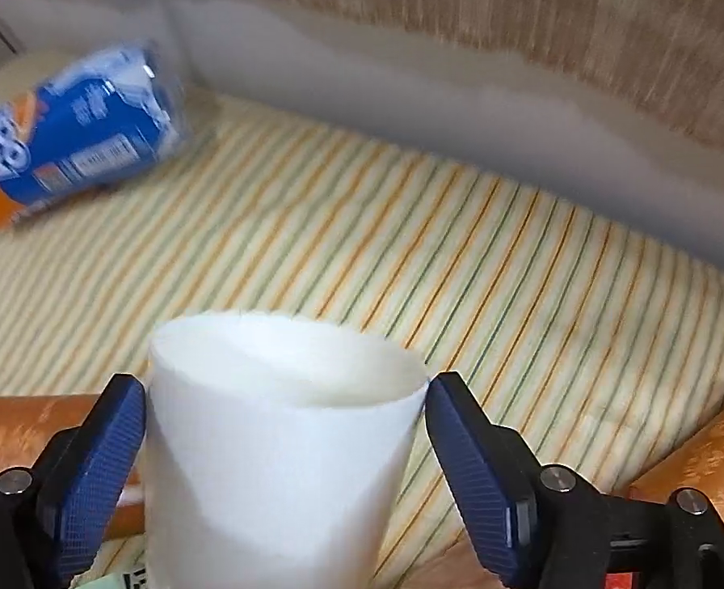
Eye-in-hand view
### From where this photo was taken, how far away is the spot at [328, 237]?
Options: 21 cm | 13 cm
21 cm

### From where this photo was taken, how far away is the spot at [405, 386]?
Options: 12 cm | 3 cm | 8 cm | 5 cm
12 cm

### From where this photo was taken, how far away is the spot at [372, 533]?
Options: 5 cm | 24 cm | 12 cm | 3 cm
12 cm

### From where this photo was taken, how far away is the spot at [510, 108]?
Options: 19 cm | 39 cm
19 cm

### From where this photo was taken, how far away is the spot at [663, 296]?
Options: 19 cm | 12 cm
19 cm

